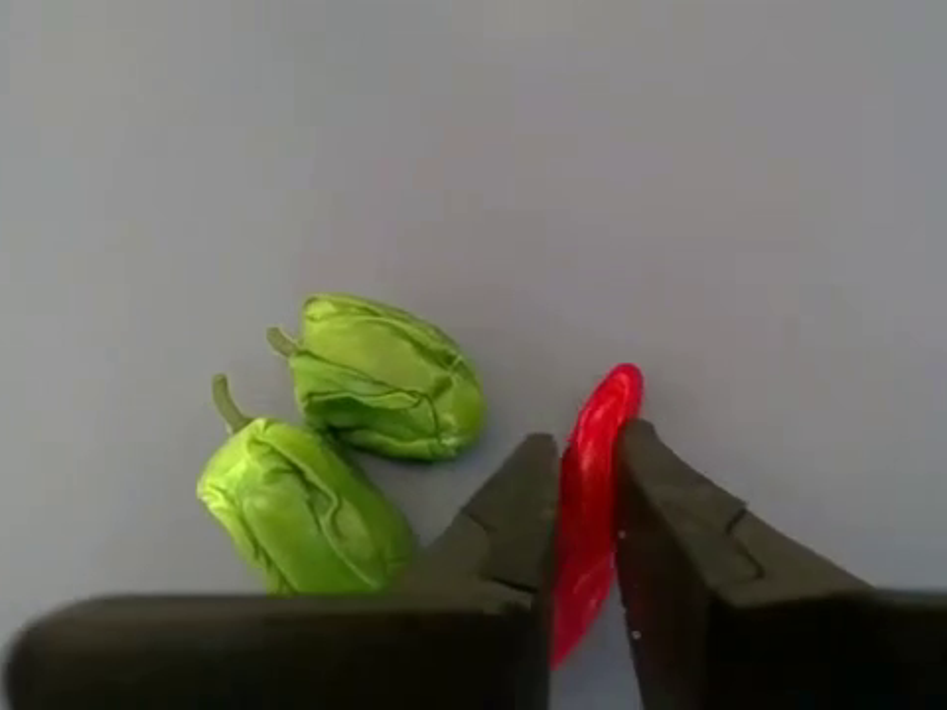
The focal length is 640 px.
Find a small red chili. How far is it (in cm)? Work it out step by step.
Location: (598, 426)
Endpoints: (565, 659), (612, 367)
Size in the image = √((612 − 565)² + (659 − 367)²) = 296 px
Actual size ≈ 4.5 cm
Depth = focal length × actual size / size in the image = 640 × 4.5 / 296 = 9.7 cm
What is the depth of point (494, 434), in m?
0.11
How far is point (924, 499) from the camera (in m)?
0.09
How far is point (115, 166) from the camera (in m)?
0.14
